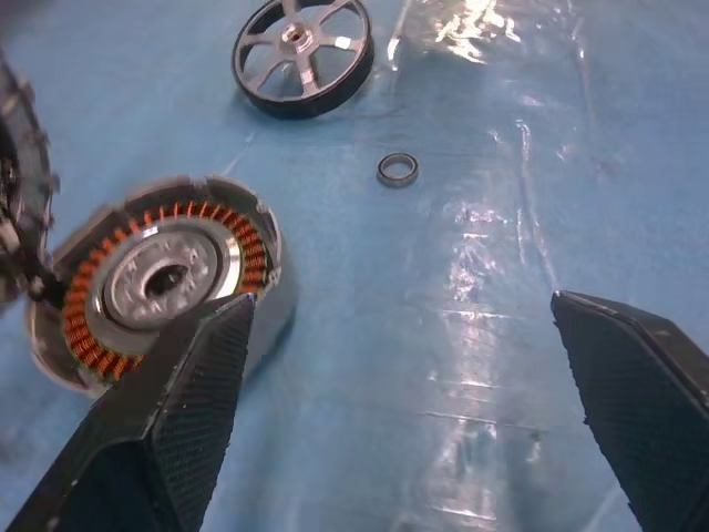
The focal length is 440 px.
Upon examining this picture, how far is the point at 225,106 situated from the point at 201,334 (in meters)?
0.219

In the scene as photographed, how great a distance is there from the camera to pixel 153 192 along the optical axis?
178 millimetres

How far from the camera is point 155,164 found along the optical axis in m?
0.241

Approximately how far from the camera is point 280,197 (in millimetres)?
215

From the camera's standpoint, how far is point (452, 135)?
221 mm

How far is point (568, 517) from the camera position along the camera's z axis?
0.425 ft

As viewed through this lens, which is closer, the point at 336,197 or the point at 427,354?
the point at 427,354

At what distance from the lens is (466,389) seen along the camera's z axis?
6.04 inches

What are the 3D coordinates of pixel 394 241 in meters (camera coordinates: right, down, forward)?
(0.017, -0.012, 0.191)

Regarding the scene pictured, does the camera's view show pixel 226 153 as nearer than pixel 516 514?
No

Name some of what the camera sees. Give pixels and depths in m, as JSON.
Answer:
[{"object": "housing", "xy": [162, 279], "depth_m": 0.163}]

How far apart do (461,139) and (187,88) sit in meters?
0.178

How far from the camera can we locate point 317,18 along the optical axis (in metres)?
0.239

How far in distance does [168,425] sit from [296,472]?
3.76 inches

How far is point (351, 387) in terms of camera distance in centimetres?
15.9

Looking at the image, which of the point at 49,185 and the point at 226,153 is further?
the point at 226,153

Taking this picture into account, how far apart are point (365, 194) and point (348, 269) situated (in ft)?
0.140

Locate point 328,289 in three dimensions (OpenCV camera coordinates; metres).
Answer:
(-0.012, 0.009, 0.183)
